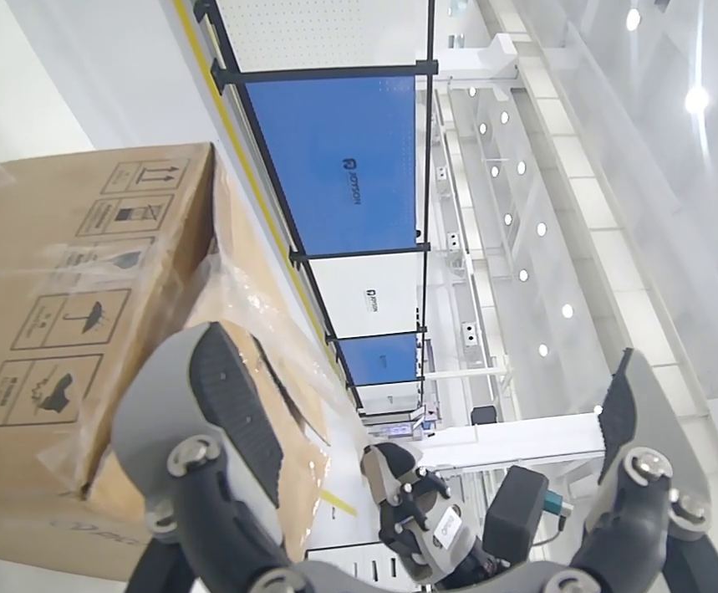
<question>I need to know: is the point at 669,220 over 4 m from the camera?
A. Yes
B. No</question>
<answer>A</answer>
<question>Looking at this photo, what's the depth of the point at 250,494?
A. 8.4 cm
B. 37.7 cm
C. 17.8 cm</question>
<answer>A</answer>
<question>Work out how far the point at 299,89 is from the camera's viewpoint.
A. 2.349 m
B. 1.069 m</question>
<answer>A</answer>
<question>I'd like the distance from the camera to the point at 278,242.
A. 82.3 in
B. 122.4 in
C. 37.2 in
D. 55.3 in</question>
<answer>B</answer>
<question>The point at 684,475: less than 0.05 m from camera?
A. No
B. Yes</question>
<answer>A</answer>
